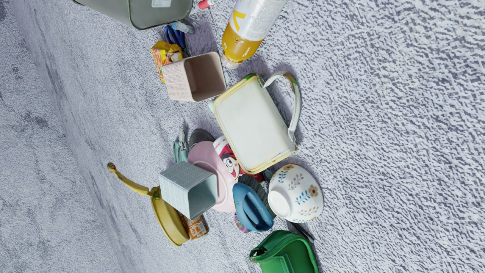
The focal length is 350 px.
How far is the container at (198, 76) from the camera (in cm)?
74.4
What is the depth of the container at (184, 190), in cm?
81.0
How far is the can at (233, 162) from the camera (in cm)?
75.0
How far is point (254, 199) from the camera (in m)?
0.655
